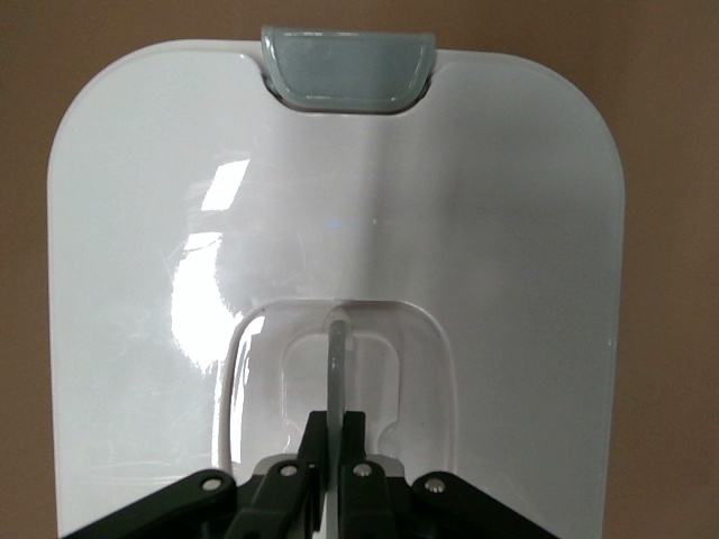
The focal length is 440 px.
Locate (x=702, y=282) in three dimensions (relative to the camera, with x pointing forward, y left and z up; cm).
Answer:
(35.0, -27.5, -0.6)

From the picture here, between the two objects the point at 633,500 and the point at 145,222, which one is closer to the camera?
the point at 145,222

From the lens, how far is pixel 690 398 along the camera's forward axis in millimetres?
359

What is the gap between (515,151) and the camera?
0.193 meters

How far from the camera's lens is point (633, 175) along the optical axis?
33.7cm

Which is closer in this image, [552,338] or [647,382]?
[552,338]

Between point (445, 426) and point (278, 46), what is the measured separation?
181mm

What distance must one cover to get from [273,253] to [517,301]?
0.113m

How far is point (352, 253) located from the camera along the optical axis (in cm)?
19.4

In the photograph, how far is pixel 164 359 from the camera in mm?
194

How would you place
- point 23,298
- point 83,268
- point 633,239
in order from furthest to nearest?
1. point 633,239
2. point 23,298
3. point 83,268

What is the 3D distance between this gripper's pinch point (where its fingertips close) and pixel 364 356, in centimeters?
4.3

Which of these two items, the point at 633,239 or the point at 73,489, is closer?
the point at 73,489

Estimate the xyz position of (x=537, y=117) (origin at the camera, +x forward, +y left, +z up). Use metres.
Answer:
(0.191, -0.077, 0.069)

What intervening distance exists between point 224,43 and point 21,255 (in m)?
0.233

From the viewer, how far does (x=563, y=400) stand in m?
0.206

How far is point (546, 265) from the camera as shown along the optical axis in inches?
7.87

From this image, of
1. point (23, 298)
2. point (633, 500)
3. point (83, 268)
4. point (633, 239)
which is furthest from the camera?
point (633, 500)

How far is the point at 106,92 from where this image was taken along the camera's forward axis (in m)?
0.184

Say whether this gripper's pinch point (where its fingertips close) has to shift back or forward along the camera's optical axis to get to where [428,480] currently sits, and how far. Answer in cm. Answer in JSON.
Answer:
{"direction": "back", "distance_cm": 5.3}

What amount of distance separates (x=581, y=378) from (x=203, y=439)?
17.8cm

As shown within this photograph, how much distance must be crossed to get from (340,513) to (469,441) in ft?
0.380

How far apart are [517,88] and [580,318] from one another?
108mm

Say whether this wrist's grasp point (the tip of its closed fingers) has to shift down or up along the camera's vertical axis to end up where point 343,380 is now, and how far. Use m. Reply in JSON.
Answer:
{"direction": "up", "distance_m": 0.023}

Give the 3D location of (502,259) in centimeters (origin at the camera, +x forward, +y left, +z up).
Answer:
(19.8, -6.4, 0.7)

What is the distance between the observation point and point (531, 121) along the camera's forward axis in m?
0.191

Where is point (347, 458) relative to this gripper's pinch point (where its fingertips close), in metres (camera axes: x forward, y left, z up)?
(-0.038, -0.006, 0.009)
